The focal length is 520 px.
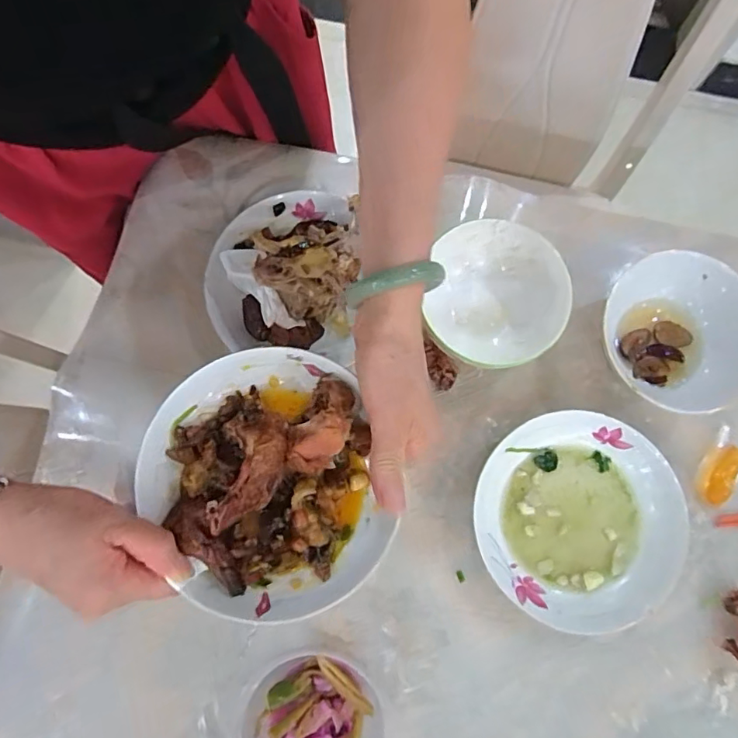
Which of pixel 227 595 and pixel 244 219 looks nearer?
pixel 227 595

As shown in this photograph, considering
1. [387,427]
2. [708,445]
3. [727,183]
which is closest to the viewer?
[387,427]

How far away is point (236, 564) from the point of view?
0.328 meters

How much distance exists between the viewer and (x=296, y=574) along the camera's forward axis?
0.333m

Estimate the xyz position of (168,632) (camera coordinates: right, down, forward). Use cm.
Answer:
(-16.6, 21.8, 43.1)

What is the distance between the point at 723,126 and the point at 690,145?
0.273ft

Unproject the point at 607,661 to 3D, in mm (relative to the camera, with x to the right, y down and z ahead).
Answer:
(196, 240, 427)

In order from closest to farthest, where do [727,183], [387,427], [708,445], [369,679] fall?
[387,427], [369,679], [708,445], [727,183]

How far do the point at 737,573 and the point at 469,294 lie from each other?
32.6 centimetres

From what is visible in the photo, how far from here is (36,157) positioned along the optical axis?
0.422 metres

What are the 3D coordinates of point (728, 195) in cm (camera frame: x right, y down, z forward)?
(95.9, -46.2, 139.0)

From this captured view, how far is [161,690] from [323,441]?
281 mm

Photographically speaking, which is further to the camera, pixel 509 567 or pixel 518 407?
pixel 518 407

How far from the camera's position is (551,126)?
0.755m

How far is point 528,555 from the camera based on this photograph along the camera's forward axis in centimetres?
43.3

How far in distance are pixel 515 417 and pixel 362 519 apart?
193 mm

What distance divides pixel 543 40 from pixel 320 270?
1.620ft

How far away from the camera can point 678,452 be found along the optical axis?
46.2 centimetres

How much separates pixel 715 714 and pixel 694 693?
2.0 centimetres

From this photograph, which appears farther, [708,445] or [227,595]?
[708,445]

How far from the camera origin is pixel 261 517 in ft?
1.086

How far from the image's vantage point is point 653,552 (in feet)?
1.381

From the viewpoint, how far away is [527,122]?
0.767 meters
